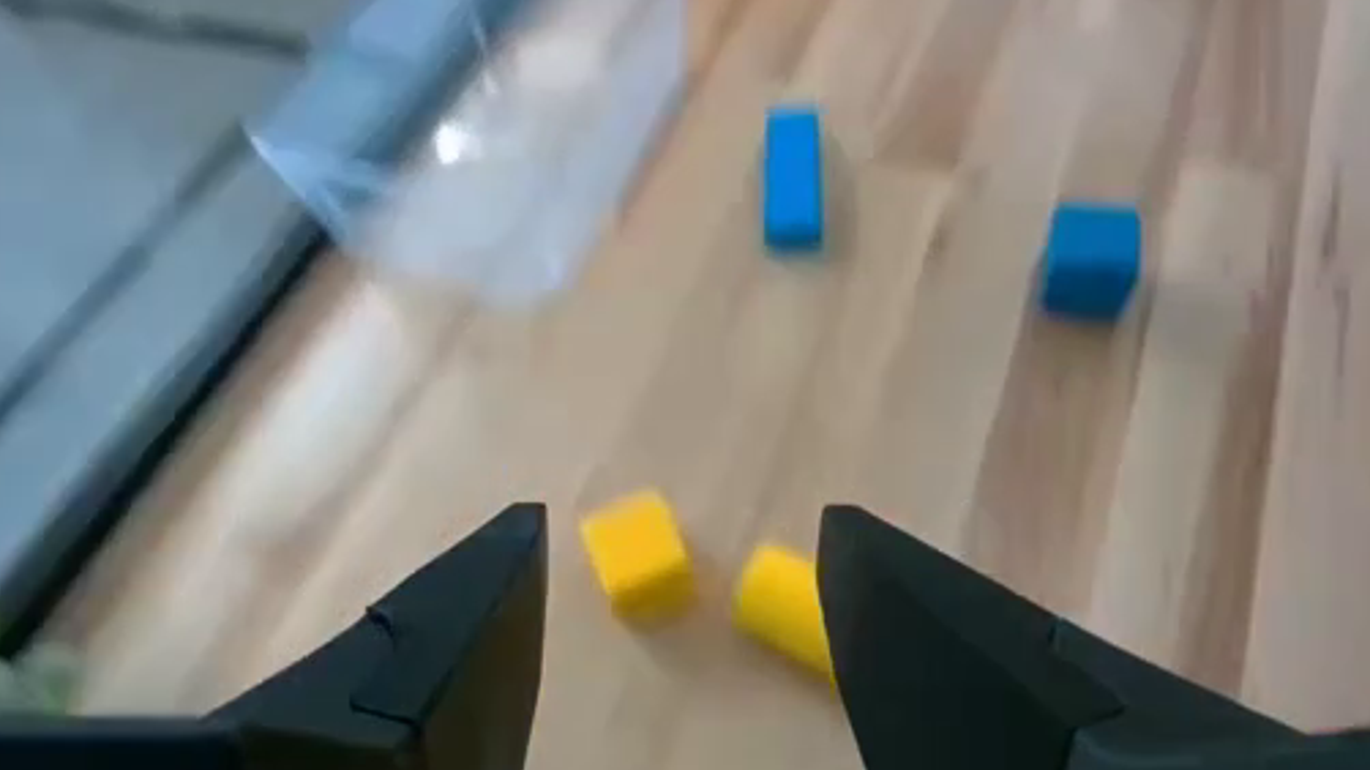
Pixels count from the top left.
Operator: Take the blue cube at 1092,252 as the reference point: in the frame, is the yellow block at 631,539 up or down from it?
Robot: down
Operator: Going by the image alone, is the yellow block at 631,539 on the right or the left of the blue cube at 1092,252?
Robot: left
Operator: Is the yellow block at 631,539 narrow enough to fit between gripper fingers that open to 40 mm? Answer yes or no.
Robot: yes
